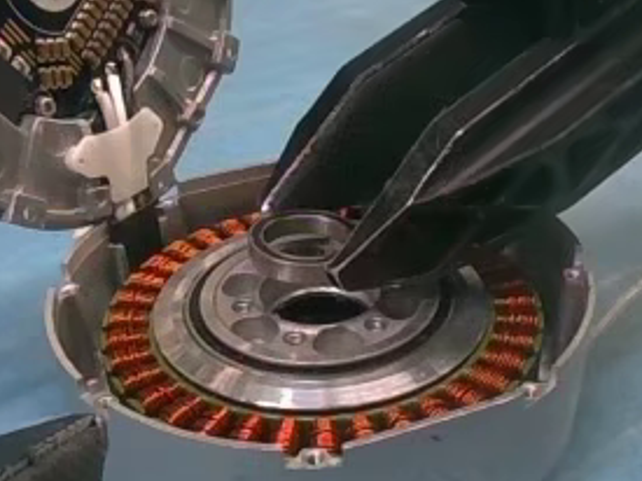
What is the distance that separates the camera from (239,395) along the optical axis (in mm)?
143

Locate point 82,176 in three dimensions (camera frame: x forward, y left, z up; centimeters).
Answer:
(17.6, 4.5, 1.2)

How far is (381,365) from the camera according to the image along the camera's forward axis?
14.8 cm

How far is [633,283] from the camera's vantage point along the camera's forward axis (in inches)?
9.03

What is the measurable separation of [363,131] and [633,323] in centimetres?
8.7

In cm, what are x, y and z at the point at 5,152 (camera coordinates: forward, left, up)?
(16.3, 5.5, 1.5)

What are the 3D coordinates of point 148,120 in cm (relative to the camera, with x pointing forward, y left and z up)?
(18.6, 3.4, 2.3)

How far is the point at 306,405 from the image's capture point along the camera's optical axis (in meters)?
0.140

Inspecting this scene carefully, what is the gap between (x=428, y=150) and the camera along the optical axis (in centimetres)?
15.1

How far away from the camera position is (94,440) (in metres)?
0.099

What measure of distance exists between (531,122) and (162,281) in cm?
7.3

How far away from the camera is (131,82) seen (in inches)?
7.36

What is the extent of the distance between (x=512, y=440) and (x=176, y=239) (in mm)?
86

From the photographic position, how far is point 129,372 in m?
0.149

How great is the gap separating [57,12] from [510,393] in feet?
0.352

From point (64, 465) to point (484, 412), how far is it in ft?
0.211

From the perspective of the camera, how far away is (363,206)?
0.177 m

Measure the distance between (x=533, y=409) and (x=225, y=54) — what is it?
107 mm
